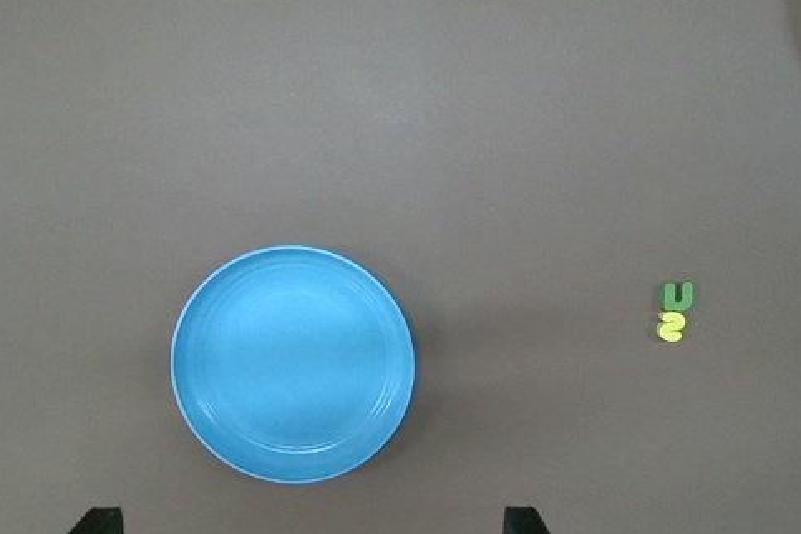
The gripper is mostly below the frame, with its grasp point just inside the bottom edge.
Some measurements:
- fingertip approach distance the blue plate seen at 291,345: 0.372m
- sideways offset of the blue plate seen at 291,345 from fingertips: 0.045m to the left
